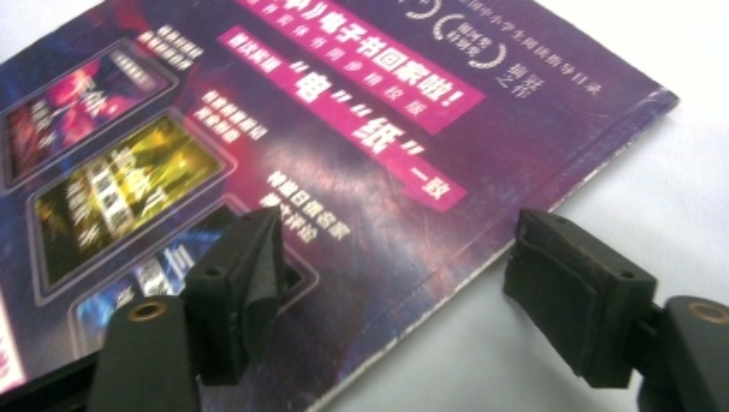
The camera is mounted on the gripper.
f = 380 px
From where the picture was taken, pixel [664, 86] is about 12.4 cm away.
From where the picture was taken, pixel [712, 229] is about 10.6 cm away.
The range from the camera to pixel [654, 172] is 11.5 cm.
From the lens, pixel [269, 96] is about 12.1 cm away.
